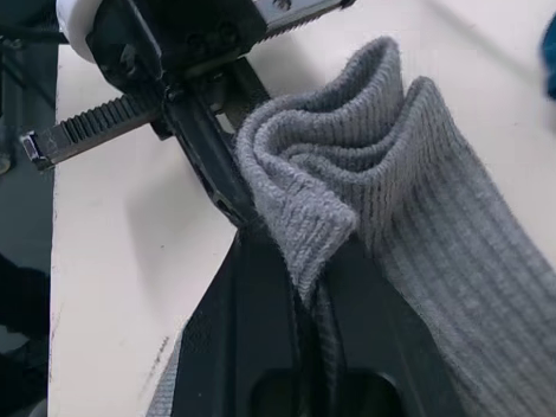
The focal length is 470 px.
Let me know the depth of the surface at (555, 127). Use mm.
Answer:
Roughly 184 millimetres
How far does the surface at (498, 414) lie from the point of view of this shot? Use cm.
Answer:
Roughly 8.7 centimetres
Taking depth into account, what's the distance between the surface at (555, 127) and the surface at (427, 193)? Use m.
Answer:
Roughly 0.116 metres
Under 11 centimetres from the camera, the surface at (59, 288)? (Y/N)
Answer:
N
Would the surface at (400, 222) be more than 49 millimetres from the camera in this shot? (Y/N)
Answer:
Y
